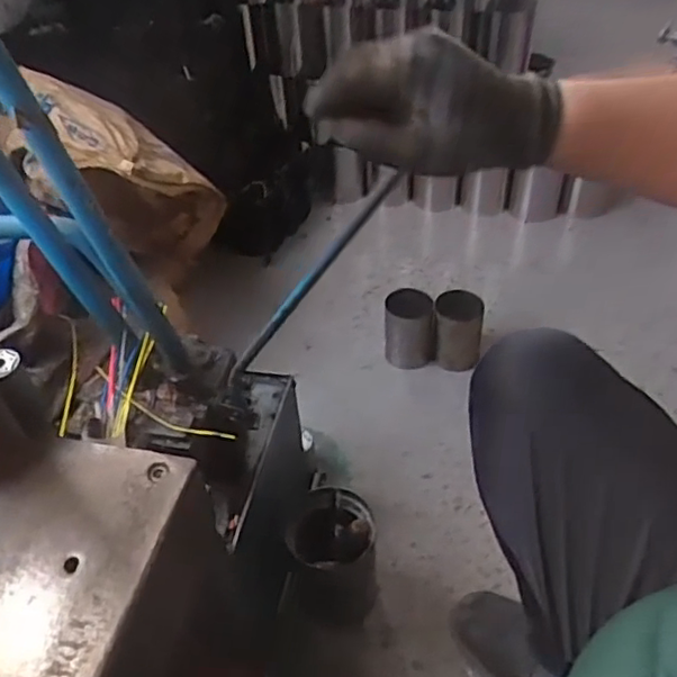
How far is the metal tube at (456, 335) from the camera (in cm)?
124.4
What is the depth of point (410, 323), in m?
1.240
